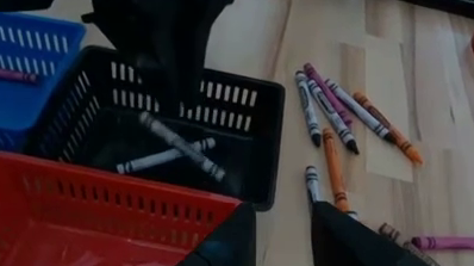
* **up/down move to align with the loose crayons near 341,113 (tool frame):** Down 1.5in.
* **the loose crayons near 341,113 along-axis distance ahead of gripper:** 9.9in.
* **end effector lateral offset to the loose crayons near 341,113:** Right 3.0in.
